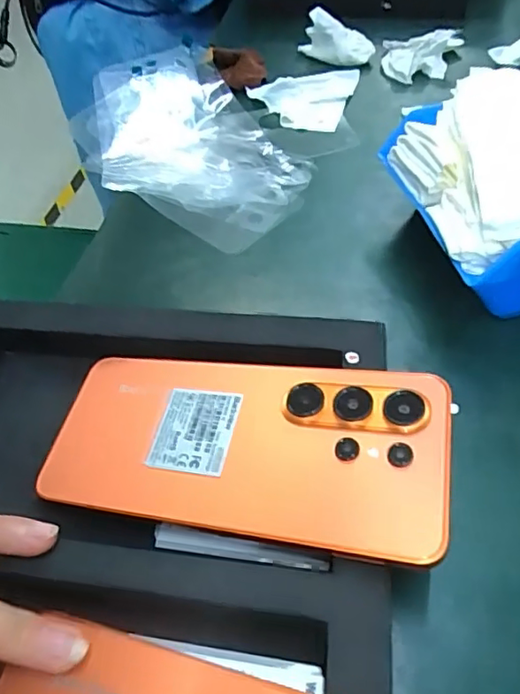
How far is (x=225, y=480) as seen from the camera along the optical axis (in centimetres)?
22.1

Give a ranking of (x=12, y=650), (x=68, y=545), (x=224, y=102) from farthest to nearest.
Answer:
(x=224, y=102) → (x=68, y=545) → (x=12, y=650)

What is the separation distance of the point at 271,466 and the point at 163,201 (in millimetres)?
238

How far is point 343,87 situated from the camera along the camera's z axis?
0.462 m

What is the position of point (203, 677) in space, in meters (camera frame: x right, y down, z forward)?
(-0.019, 0.109, 0.183)

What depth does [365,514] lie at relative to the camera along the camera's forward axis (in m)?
0.200

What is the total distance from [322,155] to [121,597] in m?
0.327

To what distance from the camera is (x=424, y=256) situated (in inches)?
13.44

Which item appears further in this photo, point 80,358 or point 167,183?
point 167,183

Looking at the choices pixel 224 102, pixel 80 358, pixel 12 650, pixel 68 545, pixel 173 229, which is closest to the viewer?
pixel 12 650

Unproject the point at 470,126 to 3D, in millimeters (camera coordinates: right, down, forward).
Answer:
(128, -135, 340)

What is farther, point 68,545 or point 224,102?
point 224,102

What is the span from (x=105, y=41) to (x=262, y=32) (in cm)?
26.1

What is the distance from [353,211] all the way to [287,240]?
5.5 cm

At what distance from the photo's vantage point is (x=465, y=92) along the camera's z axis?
0.320 m

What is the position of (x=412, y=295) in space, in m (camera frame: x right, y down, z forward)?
(0.088, -0.030, 0.324)

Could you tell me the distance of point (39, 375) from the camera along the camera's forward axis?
0.939 ft

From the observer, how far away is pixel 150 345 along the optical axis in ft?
0.891

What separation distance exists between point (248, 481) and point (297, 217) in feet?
0.679

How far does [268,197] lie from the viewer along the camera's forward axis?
374mm

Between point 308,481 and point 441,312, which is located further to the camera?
point 441,312

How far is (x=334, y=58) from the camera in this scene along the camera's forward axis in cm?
49.5

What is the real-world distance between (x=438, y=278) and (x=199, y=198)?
0.171 m
